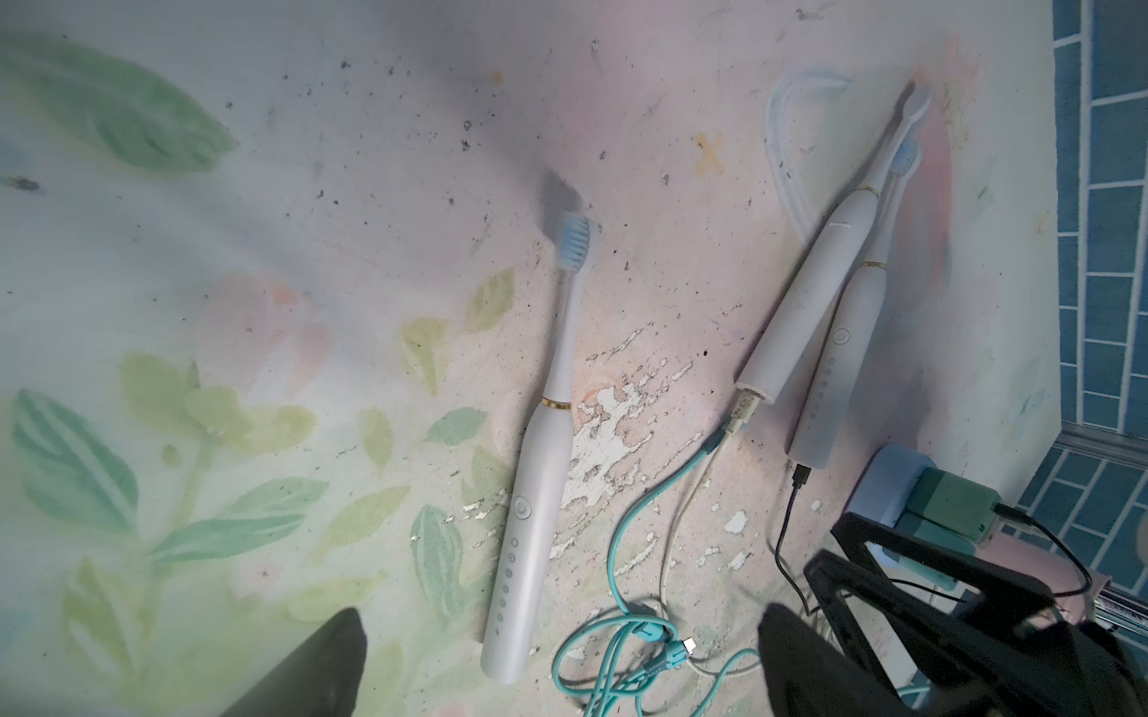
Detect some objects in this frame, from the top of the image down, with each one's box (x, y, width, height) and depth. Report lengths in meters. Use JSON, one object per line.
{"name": "white electric toothbrush", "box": [735, 87, 197, 316], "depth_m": 0.244}
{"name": "white electric toothbrush", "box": [788, 139, 133, 330], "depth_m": 0.275}
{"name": "white electric toothbrush", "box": [480, 213, 116, 471], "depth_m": 0.181}
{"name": "white cable", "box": [658, 391, 103, 288], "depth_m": 0.246}
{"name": "teal cable", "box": [552, 427, 204, 290], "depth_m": 0.265}
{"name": "light blue block", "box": [844, 444, 92, 123], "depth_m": 0.354}
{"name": "green charger block", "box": [905, 468, 96, 75], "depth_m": 0.331}
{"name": "green charger block", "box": [884, 512, 91, 78], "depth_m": 0.346}

